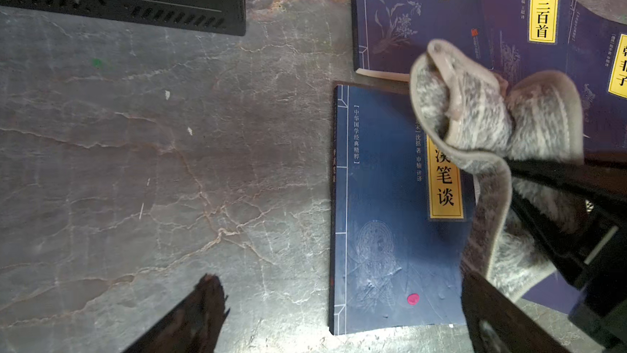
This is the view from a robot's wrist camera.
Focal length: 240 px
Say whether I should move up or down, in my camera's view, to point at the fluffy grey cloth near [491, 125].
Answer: Up
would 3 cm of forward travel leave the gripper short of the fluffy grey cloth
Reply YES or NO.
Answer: YES
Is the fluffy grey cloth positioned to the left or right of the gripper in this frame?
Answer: Right
